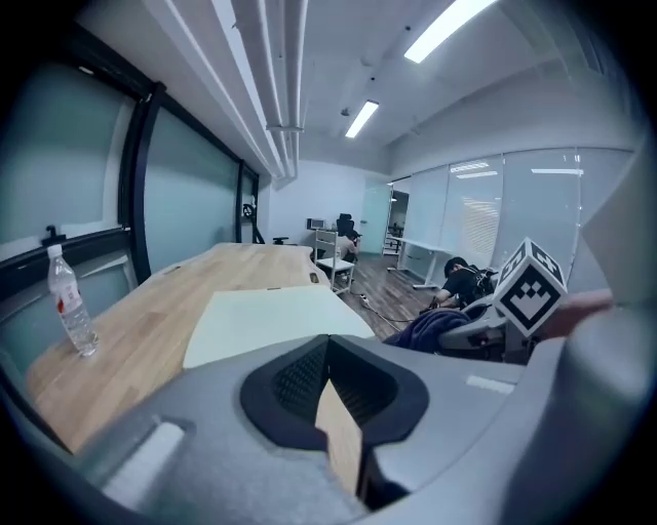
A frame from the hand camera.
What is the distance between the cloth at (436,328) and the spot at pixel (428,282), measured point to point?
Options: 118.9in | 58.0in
118.9in
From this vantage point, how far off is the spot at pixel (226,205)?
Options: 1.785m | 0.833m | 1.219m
1.785m
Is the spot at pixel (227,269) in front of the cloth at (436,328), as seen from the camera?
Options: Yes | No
No
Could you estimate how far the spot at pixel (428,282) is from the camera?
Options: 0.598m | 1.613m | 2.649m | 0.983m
2.649m
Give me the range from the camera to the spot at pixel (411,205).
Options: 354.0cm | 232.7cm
354.0cm
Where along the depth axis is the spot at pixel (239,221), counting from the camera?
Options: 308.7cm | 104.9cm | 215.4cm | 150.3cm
215.4cm
